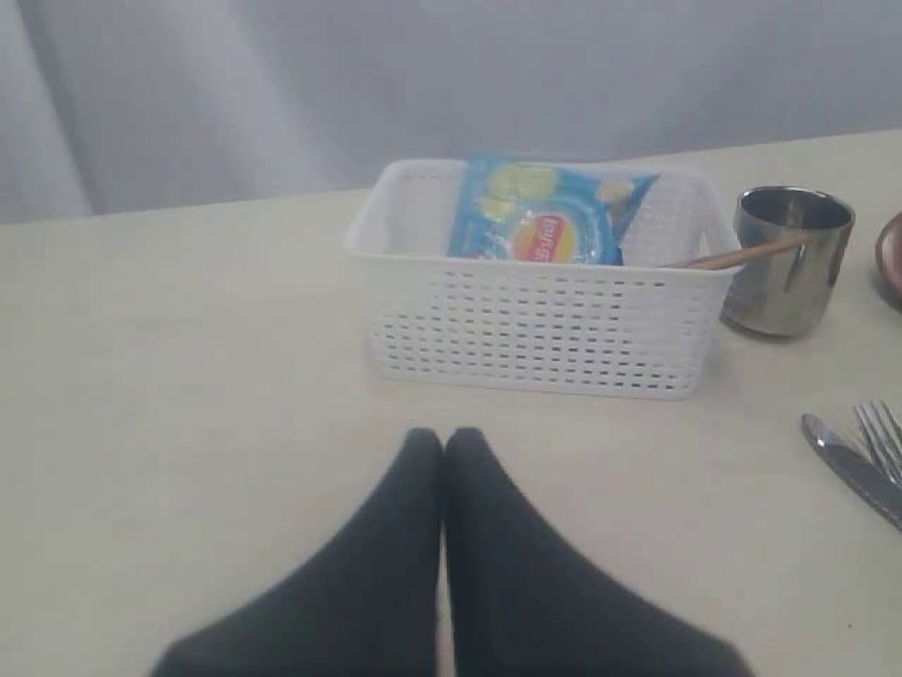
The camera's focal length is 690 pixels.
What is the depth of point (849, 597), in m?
0.30
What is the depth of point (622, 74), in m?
0.72
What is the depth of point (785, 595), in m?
0.30
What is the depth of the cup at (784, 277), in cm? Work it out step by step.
True size ~ 9.8 cm
Opposite edges: (776, 337), (798, 189)
Size in the image = sqrt((798 - 776)**2 + (337 - 189)**2) = 150 px
Depth = focal length * true size / size in the image = 690 * 9.8 / 150 = 45.1 cm
